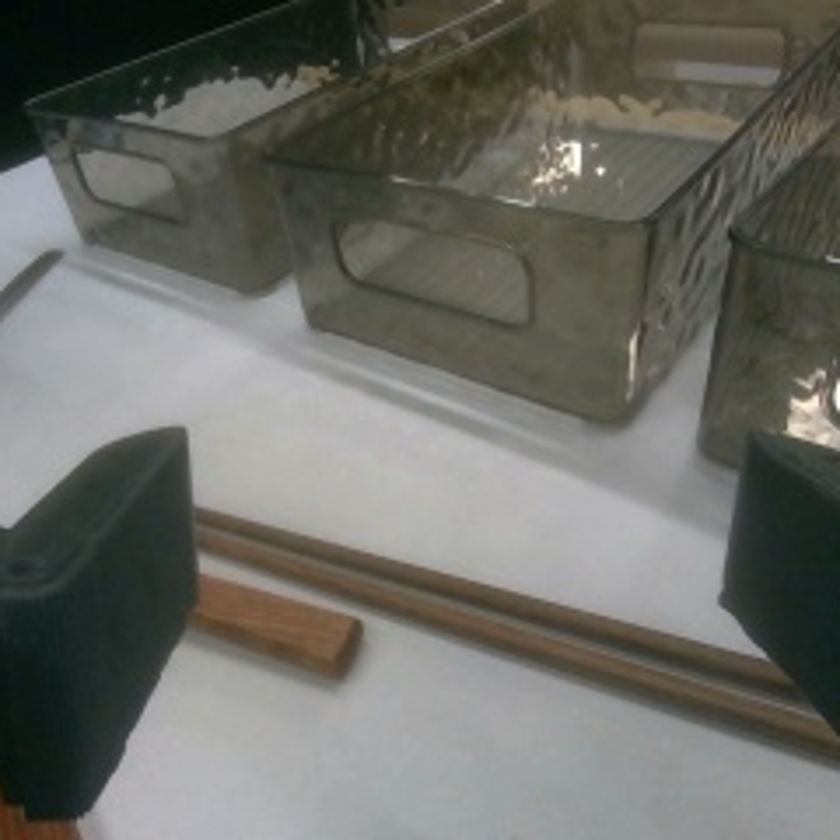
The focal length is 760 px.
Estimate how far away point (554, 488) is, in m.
0.243
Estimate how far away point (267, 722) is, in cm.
19.3
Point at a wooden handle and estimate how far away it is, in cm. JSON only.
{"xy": [285, 628], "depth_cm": 20.2}
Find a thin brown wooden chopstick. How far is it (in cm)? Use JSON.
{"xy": [733, 708], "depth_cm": 17.7}
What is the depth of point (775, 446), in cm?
9.0
